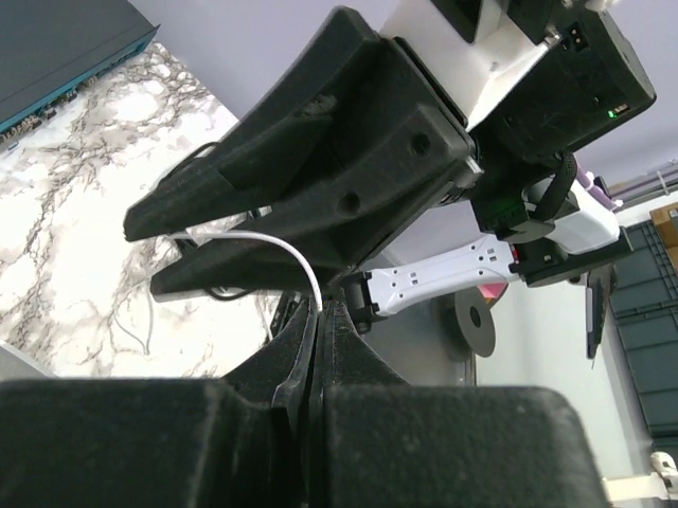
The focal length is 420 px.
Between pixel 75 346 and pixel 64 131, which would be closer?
pixel 75 346

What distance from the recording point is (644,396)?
1882 millimetres

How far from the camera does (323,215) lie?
154 millimetres

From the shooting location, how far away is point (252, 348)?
589 millimetres

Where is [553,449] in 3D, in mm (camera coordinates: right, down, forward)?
(16, 14, 31)

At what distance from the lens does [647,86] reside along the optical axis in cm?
18.6

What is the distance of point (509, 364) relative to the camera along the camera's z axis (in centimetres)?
208.6

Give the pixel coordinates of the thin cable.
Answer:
(306, 267)

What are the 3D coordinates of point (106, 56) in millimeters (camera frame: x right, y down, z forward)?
(-299, -257, 521)

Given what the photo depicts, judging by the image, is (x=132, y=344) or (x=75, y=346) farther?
(x=132, y=344)

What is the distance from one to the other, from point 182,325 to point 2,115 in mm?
287

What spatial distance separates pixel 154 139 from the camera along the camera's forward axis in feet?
1.92

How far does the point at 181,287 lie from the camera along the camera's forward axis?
15.8 centimetres

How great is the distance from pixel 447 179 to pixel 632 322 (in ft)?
8.04

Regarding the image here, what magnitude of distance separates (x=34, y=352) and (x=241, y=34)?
21.29 inches

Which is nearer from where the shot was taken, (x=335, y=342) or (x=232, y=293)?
(x=335, y=342)

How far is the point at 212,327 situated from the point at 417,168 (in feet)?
1.54

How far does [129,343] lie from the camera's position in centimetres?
46.6
